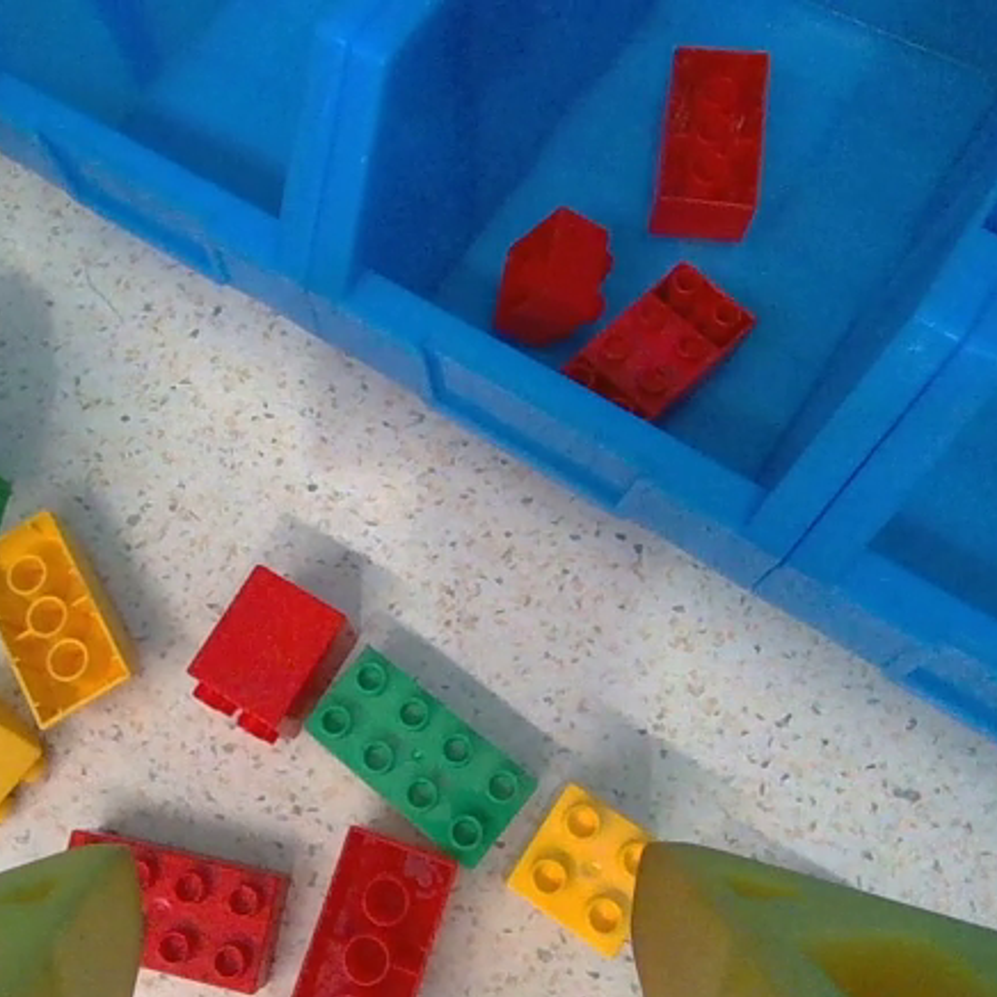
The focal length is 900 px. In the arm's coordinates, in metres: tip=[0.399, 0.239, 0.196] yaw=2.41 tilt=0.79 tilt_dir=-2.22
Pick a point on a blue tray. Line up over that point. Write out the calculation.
Blue tray: at (346, 158)
Where the gripper would land: (432, 873)
Error right in the image ≈ -0.015 m
Error up in the image ≈ 0.176 m
Image right, in the arm's axes = (cos(yaw), sin(yaw)) = (cos(2.41), sin(2.41)) = (-0.744, 0.668)
Image up, in the arm's axes = (-sin(yaw), cos(yaw)) = (-0.668, -0.744)
Move = error right · image right + error up · image up = -0.015 · (-0.744, 0.668) + 0.176 · (-0.668, -0.744) = (-0.106, -0.141) m
Goal = tip + move = (0.399, 0.239) + (-0.106, -0.141) = (0.293, 0.098) m
Length of the move = √((-0.106)² + (-0.141)²) = 0.176 m
Lined up already (within 0.02 m)? 0.176 ≥ 0.02, so no
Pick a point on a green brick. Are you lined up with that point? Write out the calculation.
Green brick: at (456, 787)
Where the gripper would land: (432, 873)
Error right in the image ≈ 0.007 m
Error up in the image ≈ 0.022 m
Image right, in the arm's axes = (cos(yaw), sin(yaw)) = (cos(2.41), sin(2.41)) = (-0.744, 0.668)
Image up, in the arm's axes = (-sin(yaw), cos(yaw)) = (-0.668, -0.744)
Move = error right · image right + error up · image up = 0.007 · (-0.744, 0.668) + 0.022 · (-0.668, -0.744) = (-0.020, -0.012) m
Goal = tip + move = (0.399, 0.239) + (-0.020, -0.012) = (0.379, 0.227) m
Length of the move = √((-0.020)² + (-0.012)²) = 0.023 m
Lined up (within 0.02 m)? 0.023 ≥ 0.02, so no
